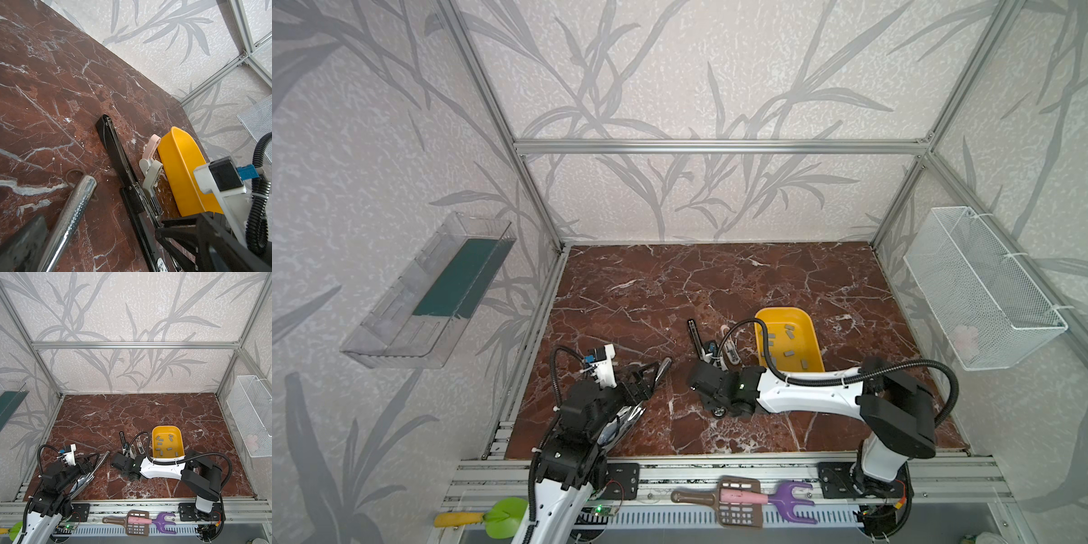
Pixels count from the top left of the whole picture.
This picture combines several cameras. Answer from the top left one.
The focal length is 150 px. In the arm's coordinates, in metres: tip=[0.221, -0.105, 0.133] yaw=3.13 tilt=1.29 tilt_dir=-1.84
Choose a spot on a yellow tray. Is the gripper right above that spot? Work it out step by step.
Yellow tray: pixel (179, 169)
Where the gripper would land: (50, 246)
Gap right in the image: about 0.258 m
Gap up in the image: about 0.164 m
Image right, in the arm's axes = (cos(yaw), sin(yaw)) = (cos(3.13), sin(3.13)) = (-1.000, 0.012)
Image up, in the arm's axes = (-sin(yaw), cos(yaw)) = (-0.012, -1.000)
Move = gap right * image right + gap up * image up = 0.258 * (-1.000, 0.012) + 0.164 * (-0.012, -1.000) = (-0.260, -0.161) m
Goal = tip + move = (0.221, -0.105) + (-0.260, -0.161) = (-0.039, -0.266) m
Distance to move = sqrt((-0.260)^2 + (-0.161)^2) = 0.306 m
Lined up (within 0.02 m)? 0.306 >= 0.02, so no
